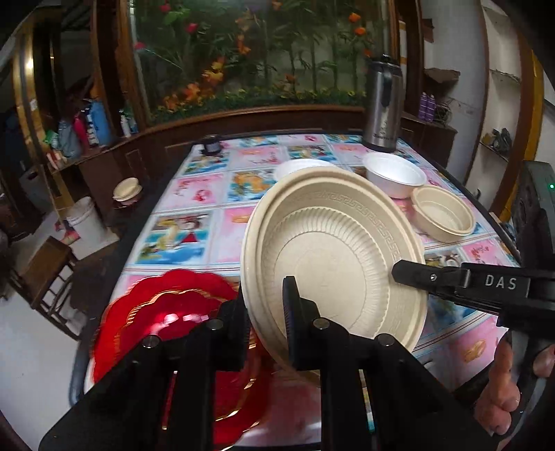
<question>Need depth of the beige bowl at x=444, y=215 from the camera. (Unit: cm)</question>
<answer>I'd estimate 33.3 centimeters.</answer>
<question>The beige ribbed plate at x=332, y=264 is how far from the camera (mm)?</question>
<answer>The depth is 159 millimeters.</answer>
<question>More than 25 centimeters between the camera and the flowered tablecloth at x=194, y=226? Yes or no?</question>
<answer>Yes</answer>
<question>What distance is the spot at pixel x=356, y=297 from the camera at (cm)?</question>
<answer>Its depth is about 15.4 centimeters.</answer>
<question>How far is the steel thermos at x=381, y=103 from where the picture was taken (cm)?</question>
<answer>Maybe 47.7 centimeters.</answer>
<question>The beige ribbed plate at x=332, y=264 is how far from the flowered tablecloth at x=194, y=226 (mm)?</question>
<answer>My estimate is 279 millimeters.</answer>
